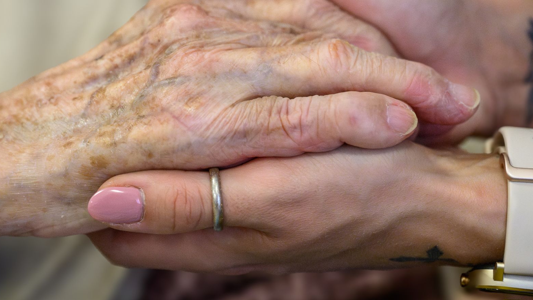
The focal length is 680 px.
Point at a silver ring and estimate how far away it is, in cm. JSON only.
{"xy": [216, 200], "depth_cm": 19.9}
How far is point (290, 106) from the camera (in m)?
0.20
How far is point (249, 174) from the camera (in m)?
0.20
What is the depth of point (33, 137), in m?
0.21
